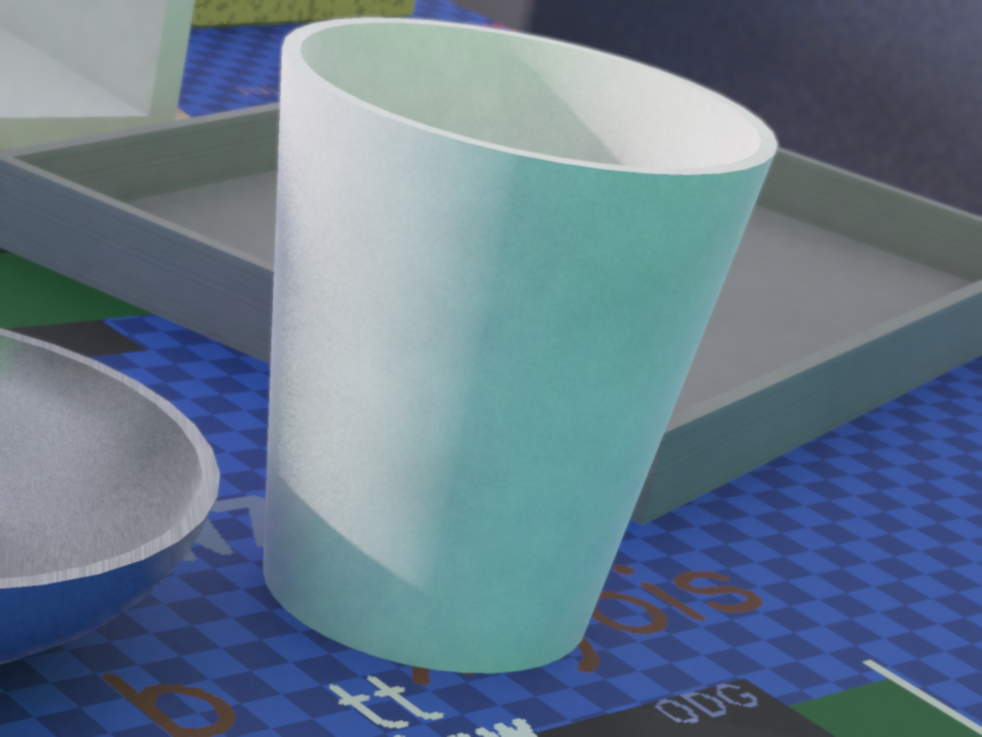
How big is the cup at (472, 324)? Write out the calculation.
Real size: about 12.3 cm
Edge pixels: (389, 660), (544, 39)
Size in pixels = sqrt((544 - 389)^2 + (660 - 39)^2) = 640 px
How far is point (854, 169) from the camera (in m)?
1.009
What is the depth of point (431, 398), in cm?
43.3
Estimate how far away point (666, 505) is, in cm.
54.5
